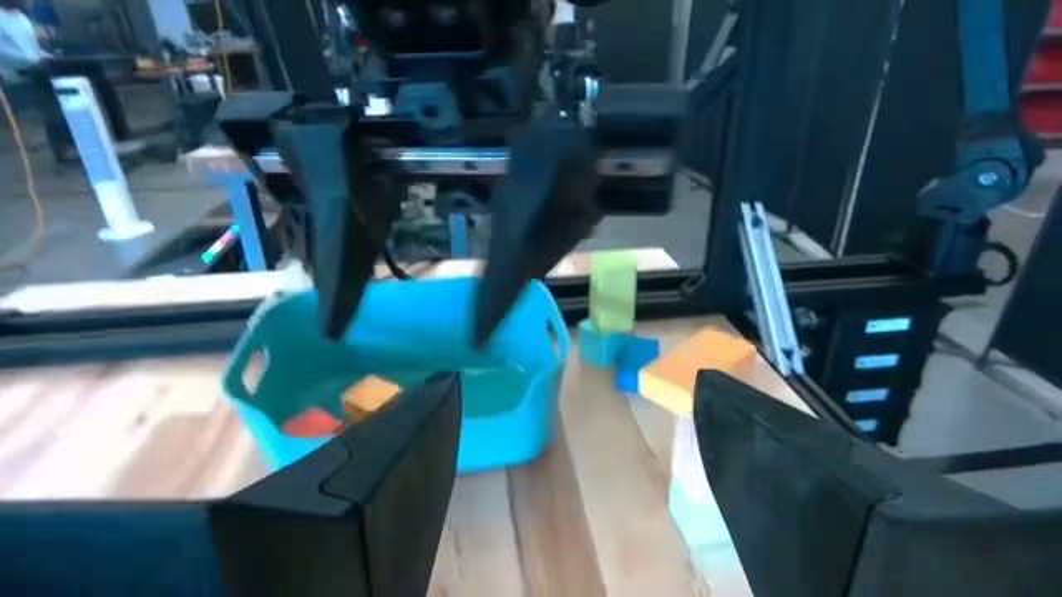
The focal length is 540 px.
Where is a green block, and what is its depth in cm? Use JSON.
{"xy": [614, 264], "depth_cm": 42.1}
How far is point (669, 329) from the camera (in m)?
0.506
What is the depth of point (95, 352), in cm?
47.3
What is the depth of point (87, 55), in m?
3.871
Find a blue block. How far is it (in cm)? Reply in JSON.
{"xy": [599, 342], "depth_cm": 44.8}
